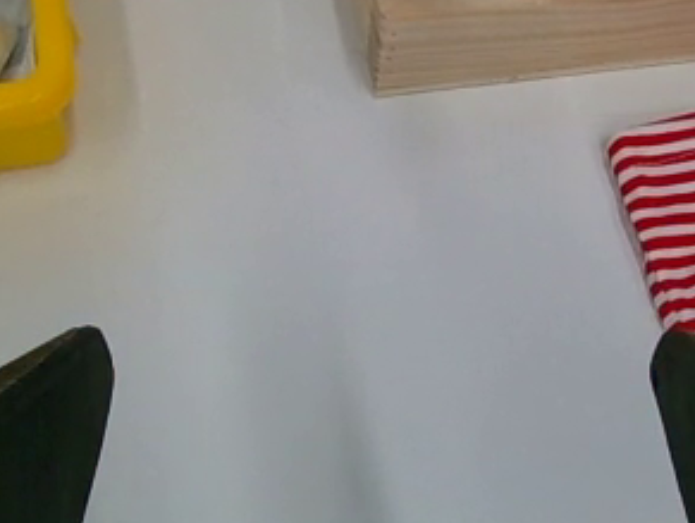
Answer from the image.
Question: What distance is the spot at 337,481 from the camera at?
Answer: ~32.7 centimetres

Question: Could you work out the distance between the spot at 373,22 and the spot at 337,481?
Answer: ~17.6 centimetres

Question: Is the camera more than 20 centimetres away from the spot at 373,22?
Answer: yes

